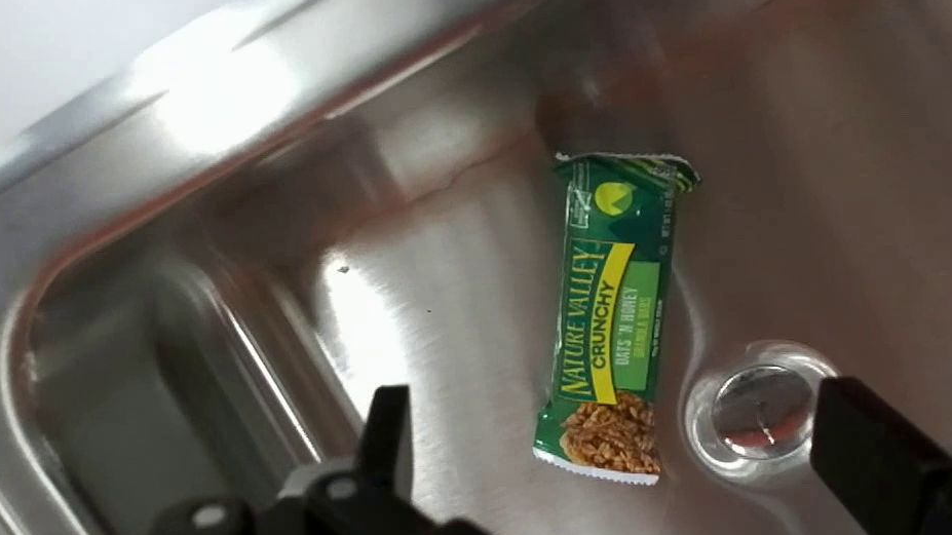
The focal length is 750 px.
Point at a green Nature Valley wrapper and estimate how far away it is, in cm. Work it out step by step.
Position in the image: (595, 436)
Edges: (587, 475), (630, 155)
Span in pixels = √((630 - 587)² + (475 - 155)²) = 323 px
Actual span ≈ 13.5 cm
Depth = focal length × actual span / span in pixels = 750 × 13.5 / 323 = 31.3 cm
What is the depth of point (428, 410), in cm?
33.5
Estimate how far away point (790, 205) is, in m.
0.291
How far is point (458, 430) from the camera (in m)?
0.336
